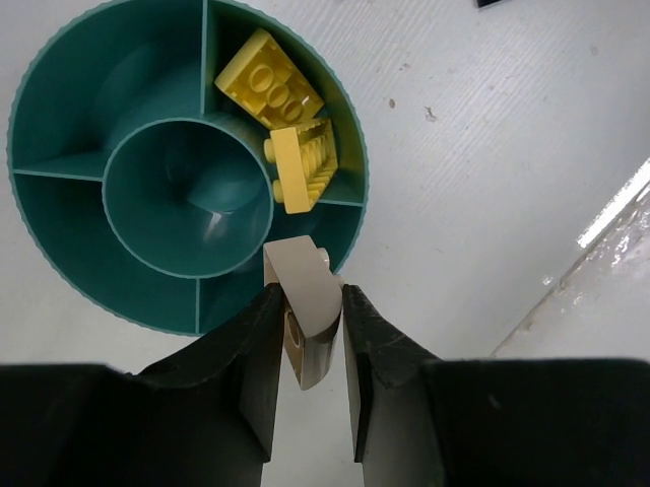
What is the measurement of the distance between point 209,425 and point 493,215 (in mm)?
287

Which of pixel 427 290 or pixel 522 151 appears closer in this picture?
pixel 522 151

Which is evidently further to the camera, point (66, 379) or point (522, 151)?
point (522, 151)

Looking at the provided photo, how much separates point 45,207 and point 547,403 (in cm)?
20.6

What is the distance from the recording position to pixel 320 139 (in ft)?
0.65

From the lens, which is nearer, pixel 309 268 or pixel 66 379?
pixel 66 379

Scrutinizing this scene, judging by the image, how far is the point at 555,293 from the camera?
33.6 cm

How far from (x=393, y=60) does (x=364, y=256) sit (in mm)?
134

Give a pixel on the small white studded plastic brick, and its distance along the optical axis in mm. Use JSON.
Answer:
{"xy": [303, 277], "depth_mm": 140}

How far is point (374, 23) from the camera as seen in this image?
241 millimetres

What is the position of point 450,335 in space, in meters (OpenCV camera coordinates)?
(0.104, 0.073, 0.336)

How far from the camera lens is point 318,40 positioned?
0.24 meters

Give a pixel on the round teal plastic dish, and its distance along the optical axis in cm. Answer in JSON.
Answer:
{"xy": [61, 255], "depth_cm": 17.8}

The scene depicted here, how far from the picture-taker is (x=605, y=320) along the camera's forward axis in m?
0.35

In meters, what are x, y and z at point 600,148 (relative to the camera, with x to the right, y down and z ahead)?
(0.204, -0.075, 0.293)

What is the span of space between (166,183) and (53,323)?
6.11 inches

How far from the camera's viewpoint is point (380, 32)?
0.24m

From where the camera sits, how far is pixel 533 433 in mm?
30

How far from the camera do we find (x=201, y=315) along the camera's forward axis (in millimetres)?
196

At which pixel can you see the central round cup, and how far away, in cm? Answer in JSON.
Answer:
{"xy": [188, 198], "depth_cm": 23.0}
